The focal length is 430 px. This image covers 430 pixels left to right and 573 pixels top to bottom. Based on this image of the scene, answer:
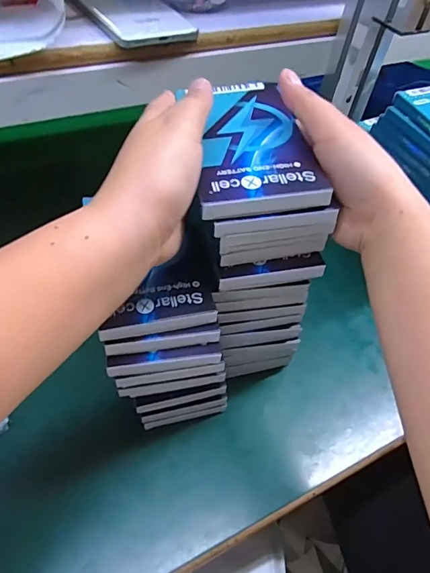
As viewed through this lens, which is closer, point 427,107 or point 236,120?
point 236,120

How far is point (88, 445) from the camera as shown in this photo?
377mm

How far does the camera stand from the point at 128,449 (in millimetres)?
381

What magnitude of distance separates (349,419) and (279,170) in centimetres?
26.0

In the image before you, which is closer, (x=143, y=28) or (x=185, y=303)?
(x=185, y=303)

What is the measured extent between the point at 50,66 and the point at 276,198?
0.750ft

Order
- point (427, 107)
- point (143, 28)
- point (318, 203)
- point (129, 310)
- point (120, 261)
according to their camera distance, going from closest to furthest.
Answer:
point (120, 261), point (318, 203), point (129, 310), point (143, 28), point (427, 107)

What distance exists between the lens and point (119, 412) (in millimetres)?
389

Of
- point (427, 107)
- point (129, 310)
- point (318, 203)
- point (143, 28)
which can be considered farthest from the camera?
point (427, 107)

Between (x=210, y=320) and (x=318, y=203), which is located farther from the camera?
(x=210, y=320)

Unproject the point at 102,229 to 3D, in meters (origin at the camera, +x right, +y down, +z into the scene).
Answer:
(-0.053, -0.027, 0.205)

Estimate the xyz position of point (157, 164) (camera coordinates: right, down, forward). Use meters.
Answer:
(-0.029, -0.061, 0.216)

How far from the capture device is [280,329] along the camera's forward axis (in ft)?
1.217

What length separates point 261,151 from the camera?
0.273m

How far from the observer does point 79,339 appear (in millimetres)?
221

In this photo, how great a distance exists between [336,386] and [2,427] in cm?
30.7

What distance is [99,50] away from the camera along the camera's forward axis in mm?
356

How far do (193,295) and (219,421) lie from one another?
0.164 meters

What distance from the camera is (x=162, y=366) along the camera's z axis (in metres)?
0.300

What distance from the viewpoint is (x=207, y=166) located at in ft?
0.857

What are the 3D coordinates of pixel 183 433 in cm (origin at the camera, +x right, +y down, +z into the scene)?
(-2.9, 13.3, 39.3)

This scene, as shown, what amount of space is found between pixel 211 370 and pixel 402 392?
126 millimetres

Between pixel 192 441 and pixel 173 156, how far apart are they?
10.54 inches
